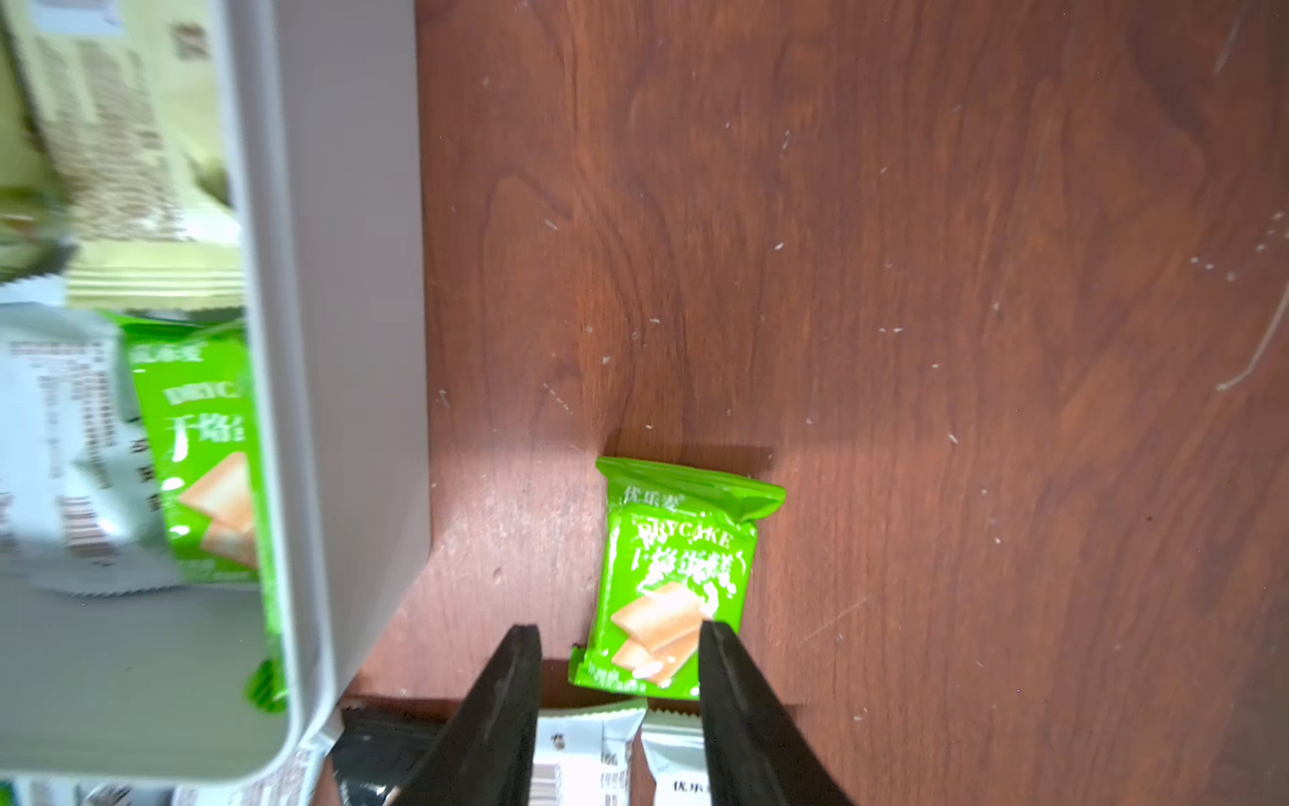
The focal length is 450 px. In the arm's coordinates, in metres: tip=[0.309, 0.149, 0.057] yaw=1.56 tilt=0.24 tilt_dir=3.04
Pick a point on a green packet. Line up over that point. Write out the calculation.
Green packet: at (671, 580)
Where the gripper would land: (628, 563)
Error right in the picture ≈ 0.012 m
Error up in the picture ≈ -0.005 m
Picture right, in the arm's axes = (cos(yaw), sin(yaw)) = (cos(1.56), sin(1.56)) = (0.011, 1.000)
Picture up, in the arm's axes = (-sin(yaw), cos(yaw)) = (-1.000, 0.011)
Move = error right · picture right + error up · picture up = 0.012 · (0.011, 1.000) + (-0.005) · (-1.000, 0.011) = (0.005, 0.012) m
New position = tip + move = (0.309, 0.149) + (0.005, 0.012) = (0.314, 0.161) m
Length of the move = √(0.005² + 0.012²) = 0.013 m
Lined up already (within 0.02 m)? 0.013 < 0.02, so yes
